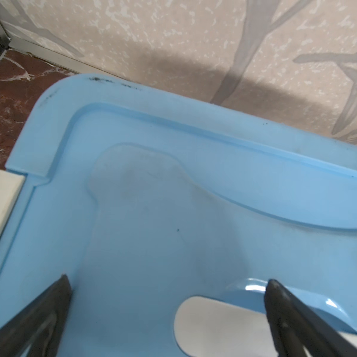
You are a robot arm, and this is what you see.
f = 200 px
Does the direction the gripper faces take it within 4 centimeters of the blue lid near x=190, y=201?
A. Yes
B. No
Answer: A
Depth of the blue lid near x=190, y=201 from the viewer?
A. 12.1 centimeters
B. 6.8 centimeters
C. 21.4 centimeters
Answer: A
